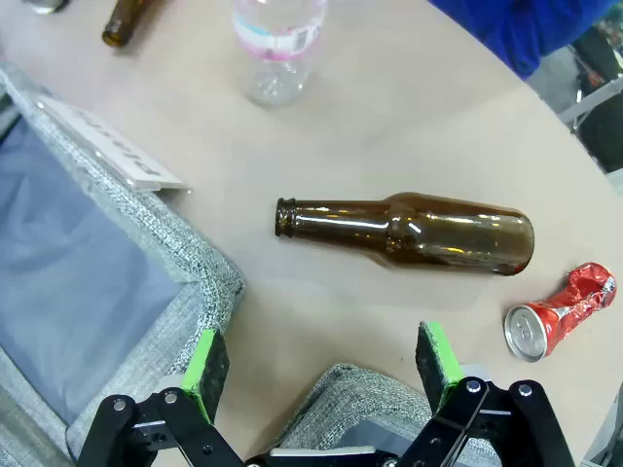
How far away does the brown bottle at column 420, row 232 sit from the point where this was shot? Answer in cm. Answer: 22.7
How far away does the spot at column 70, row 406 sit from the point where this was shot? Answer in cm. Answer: 21.1
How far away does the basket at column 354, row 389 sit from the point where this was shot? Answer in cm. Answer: 23.5
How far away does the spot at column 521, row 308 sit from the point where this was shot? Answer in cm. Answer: 25.2
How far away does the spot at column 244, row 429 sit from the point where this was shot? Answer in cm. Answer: 23.4
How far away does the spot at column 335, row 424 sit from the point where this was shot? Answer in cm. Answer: 23.3
